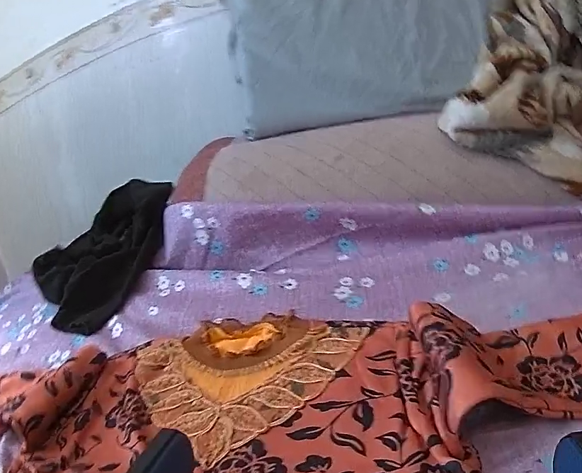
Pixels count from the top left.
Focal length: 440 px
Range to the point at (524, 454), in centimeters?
approx. 25.4cm
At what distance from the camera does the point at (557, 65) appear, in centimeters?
approx. 56.4cm
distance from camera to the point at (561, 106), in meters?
approx. 0.554m
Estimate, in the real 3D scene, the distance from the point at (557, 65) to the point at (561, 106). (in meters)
approx. 0.078m
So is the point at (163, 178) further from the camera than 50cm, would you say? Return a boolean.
true
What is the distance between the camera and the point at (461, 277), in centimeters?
approx. 51.5cm
